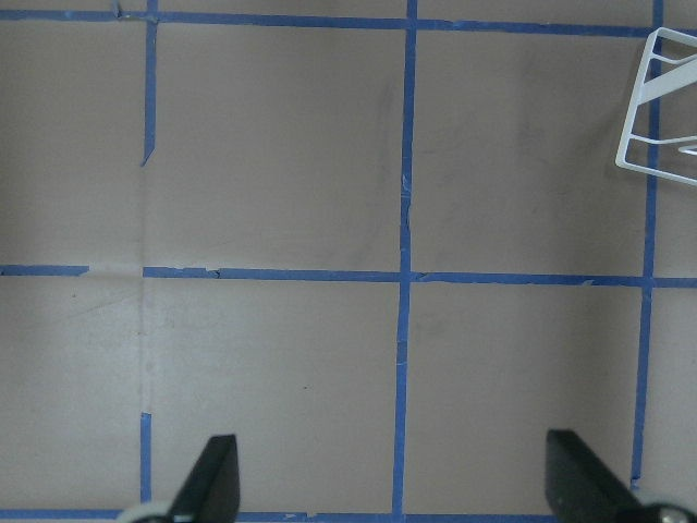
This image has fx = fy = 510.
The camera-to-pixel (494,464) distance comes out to 50.1 cm.
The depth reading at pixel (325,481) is 49.8 cm.
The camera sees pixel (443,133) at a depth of 48.3 cm.
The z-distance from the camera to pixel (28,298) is 48.3 cm.
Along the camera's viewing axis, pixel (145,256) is 48.4 cm out.
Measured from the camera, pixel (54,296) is 48.4 cm away.
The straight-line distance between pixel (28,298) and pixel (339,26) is 39.3 cm.
